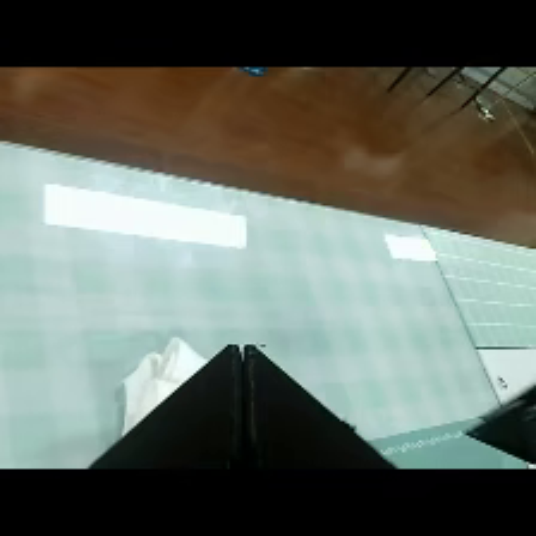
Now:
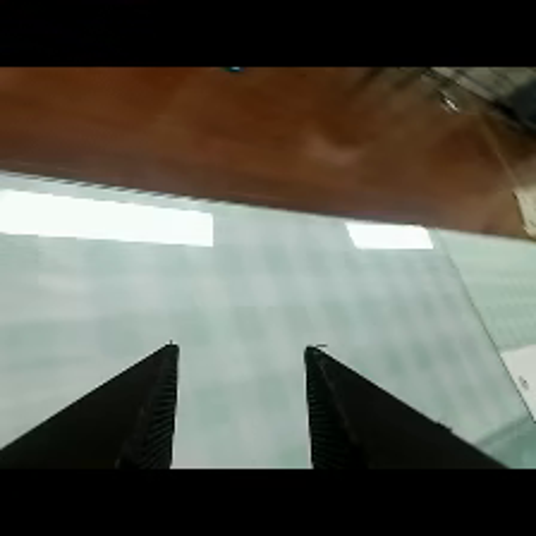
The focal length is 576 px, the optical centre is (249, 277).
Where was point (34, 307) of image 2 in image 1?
[15, 245]
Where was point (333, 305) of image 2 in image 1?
[296, 279]
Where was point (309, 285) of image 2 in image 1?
[274, 260]
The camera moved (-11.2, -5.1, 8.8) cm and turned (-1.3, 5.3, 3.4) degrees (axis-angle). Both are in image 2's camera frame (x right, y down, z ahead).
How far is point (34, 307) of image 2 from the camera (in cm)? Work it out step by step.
Same point in image 1: (15, 245)
Lens distortion: small
With the camera's turn undone = (15, 245) rotated by (1.3, -5.3, -3.4) degrees = (-52, 246)
Shift in x = -52 − 34 = -86 px
Pixels from centre = -52 − 249 = -301 px
Depth = (focal length × move right − pixels from centre × move ahead) ÷ shift = (576 × (-11.2) − (-301) × 8.8) ÷ (-86) = (-6451.2 − (-2648.8)) ÷ (-86) = -3802.4 ÷ (-86) = 44.2 cm
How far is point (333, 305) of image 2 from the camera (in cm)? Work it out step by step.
Same point in image 1: (296, 279)
Lens distortion: small
With the camera's turn undone = (296, 279) rotated by (1.3, -5.3, -3.4) degrees = (242, 265)
Shift in x = 242 − 333 = -91 px
Pixels from centre = 242 − 249 = -7 px
Depth = (focal length × move right − pixels from centre × move ahead) ÷ shift = (576 × (-11.2) − (-7) × 8.8) ÷ (-91) = (-6451.2 − (-61.6)) ÷ (-91) = -6389.6 ÷ (-91) = 70.2 cm
